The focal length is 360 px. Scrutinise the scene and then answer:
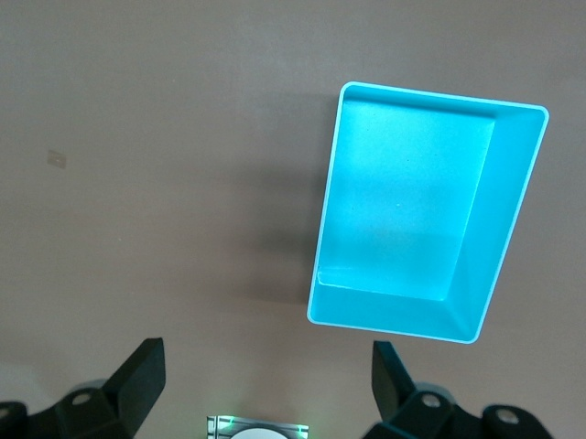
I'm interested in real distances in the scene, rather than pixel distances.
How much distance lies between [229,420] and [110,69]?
0.650 m

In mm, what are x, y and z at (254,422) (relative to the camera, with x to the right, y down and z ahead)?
(-80, 393, 686)

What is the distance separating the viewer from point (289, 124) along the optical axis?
51.7 centimetres

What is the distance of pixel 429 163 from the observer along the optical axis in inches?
20.55

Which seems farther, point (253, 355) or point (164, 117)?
point (253, 355)

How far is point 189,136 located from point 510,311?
23.17 inches

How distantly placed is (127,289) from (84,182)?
193 mm

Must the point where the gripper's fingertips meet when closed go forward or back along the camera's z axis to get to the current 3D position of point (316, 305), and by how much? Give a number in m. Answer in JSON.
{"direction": "forward", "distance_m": 0.368}

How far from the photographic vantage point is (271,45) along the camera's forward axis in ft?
1.596

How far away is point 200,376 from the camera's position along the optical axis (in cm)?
65.8

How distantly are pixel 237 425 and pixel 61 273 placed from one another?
1.426 ft

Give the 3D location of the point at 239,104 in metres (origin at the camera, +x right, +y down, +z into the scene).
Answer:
(-0.081, -0.169, 0.512)

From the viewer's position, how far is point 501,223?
46.0 centimetres

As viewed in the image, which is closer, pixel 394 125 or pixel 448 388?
pixel 394 125

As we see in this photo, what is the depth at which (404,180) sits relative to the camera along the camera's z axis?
53.1cm

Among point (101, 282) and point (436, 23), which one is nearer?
point (436, 23)

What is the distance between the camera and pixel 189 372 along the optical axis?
2.155 ft

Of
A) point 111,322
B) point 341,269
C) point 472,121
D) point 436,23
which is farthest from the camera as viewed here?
point 111,322

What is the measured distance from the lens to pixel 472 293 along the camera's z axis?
1.658ft

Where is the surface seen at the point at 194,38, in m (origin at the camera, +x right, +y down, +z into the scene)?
(-0.140, -0.254, 0.490)

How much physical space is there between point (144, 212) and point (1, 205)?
0.242m

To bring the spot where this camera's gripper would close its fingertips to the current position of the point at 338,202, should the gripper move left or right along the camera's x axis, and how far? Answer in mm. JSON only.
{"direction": "right", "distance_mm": 77}

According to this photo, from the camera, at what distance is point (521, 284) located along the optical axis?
1.872 feet

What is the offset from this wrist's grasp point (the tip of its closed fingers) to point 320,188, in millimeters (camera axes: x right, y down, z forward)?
(48, -109, 378)

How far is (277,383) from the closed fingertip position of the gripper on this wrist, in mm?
546

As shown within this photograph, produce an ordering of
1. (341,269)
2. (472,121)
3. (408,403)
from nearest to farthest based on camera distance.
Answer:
(408,403), (472,121), (341,269)

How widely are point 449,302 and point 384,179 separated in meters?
0.228
